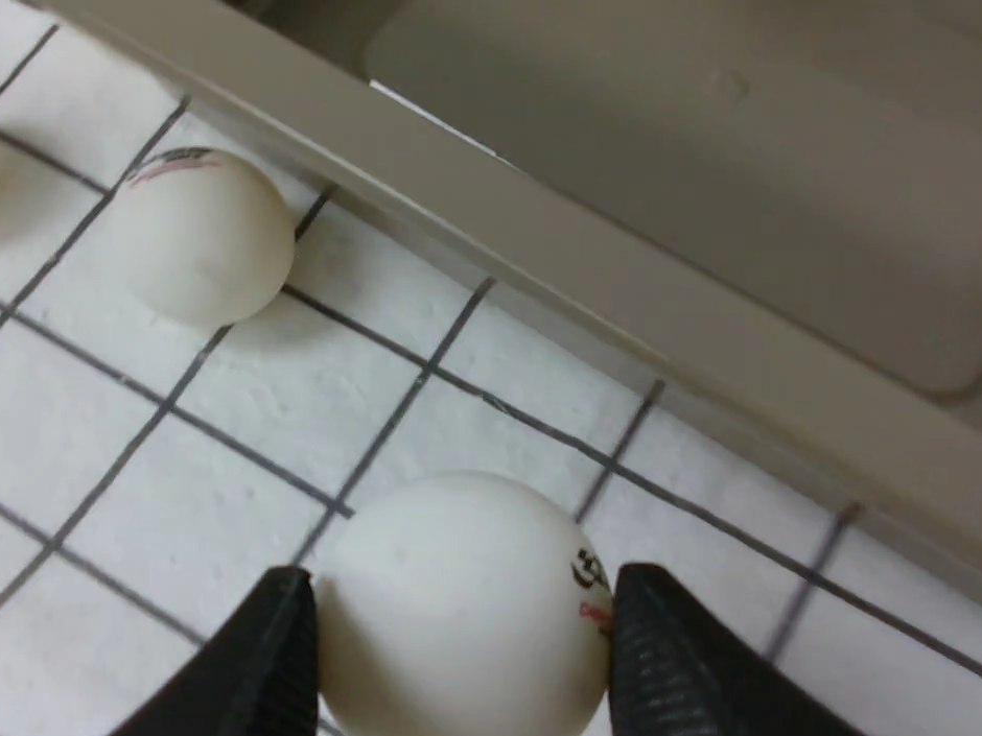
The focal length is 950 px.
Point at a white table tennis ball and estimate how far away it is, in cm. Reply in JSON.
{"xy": [464, 591], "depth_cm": 10.4}
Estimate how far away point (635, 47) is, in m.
0.235
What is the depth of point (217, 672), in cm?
8.9
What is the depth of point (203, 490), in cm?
20.4
